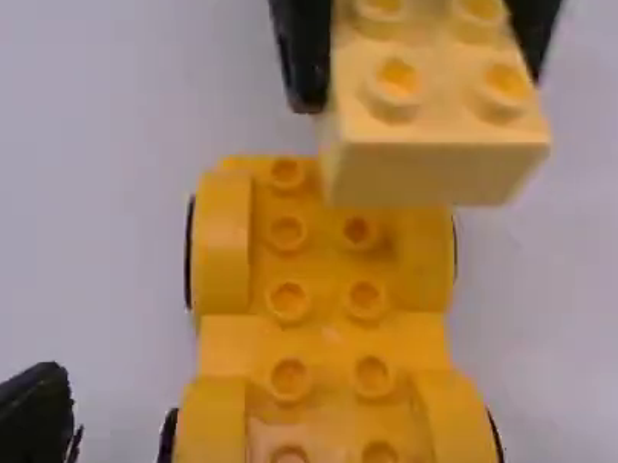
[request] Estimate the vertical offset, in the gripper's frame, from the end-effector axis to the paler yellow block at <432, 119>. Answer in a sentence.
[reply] In the gripper frame, the paler yellow block at <432, 119>'s up/down displacement from the approach line is 4.2 cm up.
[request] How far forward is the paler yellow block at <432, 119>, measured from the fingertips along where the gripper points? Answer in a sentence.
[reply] Looking down the gripper's axis, the fingertips are behind the paler yellow block at <432, 119> by 1.2 cm.
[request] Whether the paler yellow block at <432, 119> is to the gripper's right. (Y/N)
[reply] Y.
